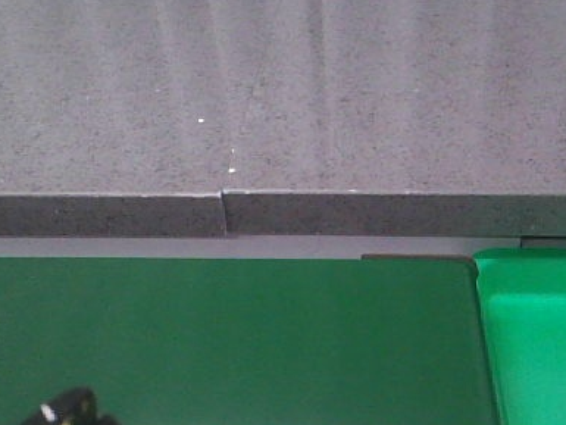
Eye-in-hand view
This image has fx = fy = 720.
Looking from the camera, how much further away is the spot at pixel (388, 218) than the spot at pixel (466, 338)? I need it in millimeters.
101

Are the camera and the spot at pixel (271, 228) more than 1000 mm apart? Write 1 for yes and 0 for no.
0

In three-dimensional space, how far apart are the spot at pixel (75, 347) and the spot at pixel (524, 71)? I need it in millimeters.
462

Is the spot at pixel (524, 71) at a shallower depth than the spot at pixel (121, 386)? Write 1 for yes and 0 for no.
0

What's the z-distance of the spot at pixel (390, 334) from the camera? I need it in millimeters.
436

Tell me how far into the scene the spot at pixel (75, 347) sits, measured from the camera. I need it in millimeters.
448

